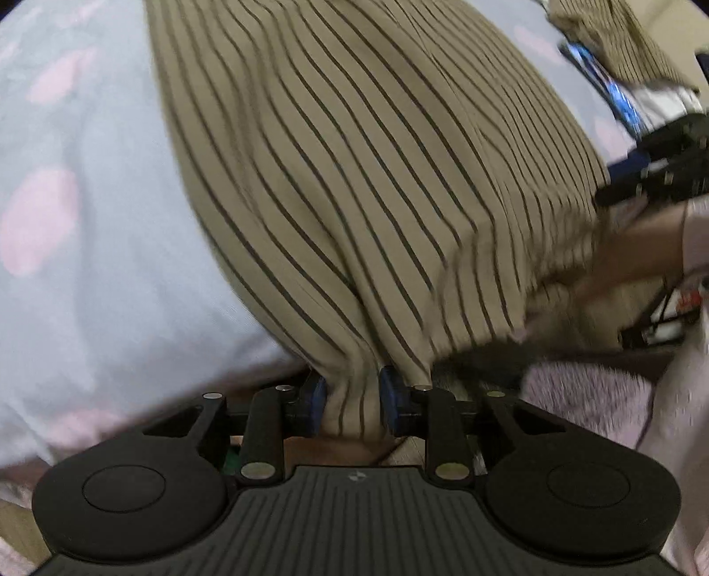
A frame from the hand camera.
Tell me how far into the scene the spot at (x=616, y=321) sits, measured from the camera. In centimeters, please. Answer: 80.6 cm
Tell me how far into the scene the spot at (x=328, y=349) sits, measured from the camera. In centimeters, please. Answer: 12.9 cm
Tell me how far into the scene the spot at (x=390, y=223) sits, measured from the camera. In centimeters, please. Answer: 14.3 cm
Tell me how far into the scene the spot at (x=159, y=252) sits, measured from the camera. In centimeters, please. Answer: 13.1 cm
